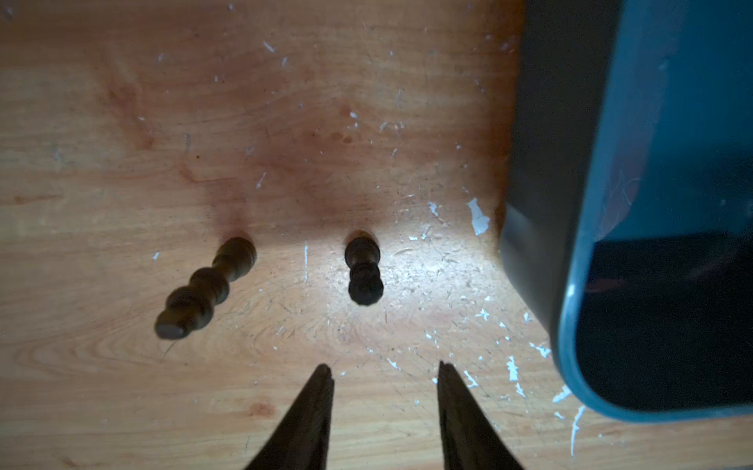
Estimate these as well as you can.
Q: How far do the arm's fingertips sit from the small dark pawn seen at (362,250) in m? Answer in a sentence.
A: The small dark pawn seen at (362,250) is 0.053 metres away.
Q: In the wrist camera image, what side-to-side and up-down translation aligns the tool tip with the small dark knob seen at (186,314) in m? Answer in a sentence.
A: You'd go 0.065 metres to the left and 0.024 metres up.
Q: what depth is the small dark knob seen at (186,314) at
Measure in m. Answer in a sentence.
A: Its depth is about 0.088 metres.
